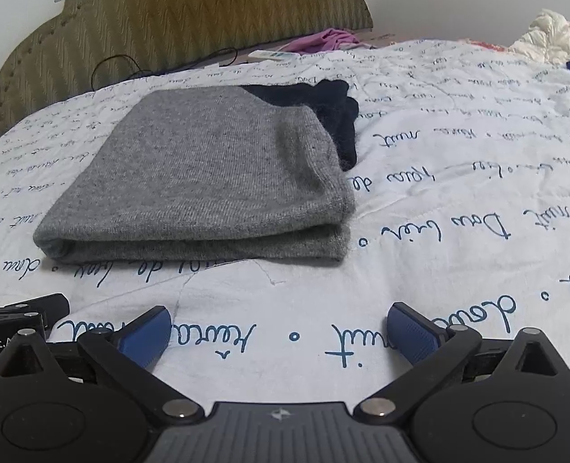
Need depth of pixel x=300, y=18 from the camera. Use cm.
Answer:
roughly 143 cm
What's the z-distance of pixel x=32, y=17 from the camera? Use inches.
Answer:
roughly 27 in
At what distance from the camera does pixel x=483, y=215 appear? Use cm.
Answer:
roughly 18 cm
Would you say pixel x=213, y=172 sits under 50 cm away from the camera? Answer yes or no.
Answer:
yes
